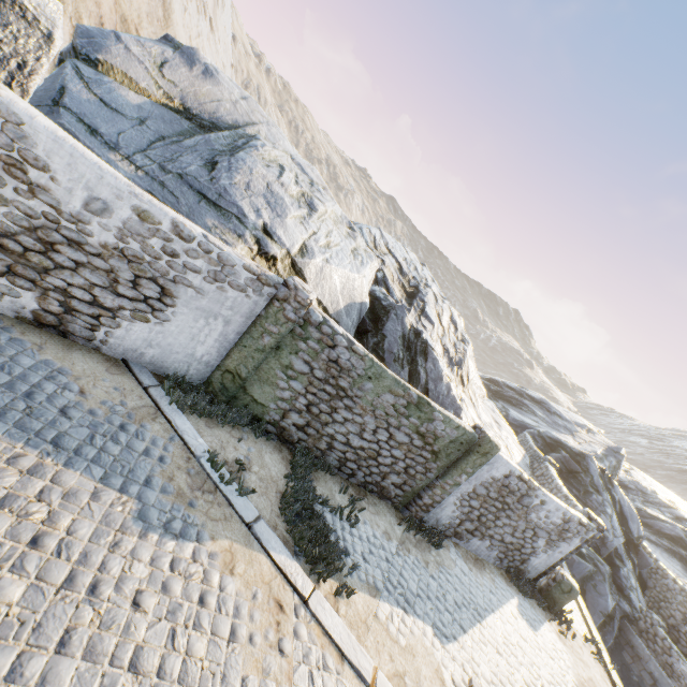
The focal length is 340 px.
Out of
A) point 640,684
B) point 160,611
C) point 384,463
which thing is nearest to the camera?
point 160,611

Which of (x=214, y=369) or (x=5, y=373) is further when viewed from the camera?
(x=214, y=369)

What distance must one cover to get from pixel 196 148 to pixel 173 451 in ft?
22.0

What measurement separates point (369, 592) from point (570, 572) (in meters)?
15.9

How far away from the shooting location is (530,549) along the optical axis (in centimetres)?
1102

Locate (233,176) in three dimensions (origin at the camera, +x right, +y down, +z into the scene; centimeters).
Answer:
(-251, -381, 784)

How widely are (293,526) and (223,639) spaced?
221 centimetres

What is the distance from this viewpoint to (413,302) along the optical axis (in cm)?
1579

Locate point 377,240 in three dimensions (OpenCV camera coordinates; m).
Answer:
(1.66, -5.04, 16.89)

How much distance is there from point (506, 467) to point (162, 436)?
855cm

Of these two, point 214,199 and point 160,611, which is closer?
point 160,611

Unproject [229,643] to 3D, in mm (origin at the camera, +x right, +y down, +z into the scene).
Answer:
(-1394, 3658, 4188)

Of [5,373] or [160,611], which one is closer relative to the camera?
[160,611]

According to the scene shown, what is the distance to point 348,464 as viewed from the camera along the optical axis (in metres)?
8.70

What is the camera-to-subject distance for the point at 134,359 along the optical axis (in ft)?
21.9

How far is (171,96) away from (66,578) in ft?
34.6

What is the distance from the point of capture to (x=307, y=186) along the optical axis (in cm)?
1088

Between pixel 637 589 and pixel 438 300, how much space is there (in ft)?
58.1

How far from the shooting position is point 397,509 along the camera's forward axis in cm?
946

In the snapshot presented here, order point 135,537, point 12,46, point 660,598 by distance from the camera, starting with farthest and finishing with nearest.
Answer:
point 660,598
point 12,46
point 135,537

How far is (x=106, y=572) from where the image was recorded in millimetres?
3889

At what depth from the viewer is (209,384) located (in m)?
7.37

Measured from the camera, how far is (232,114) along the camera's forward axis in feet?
34.4
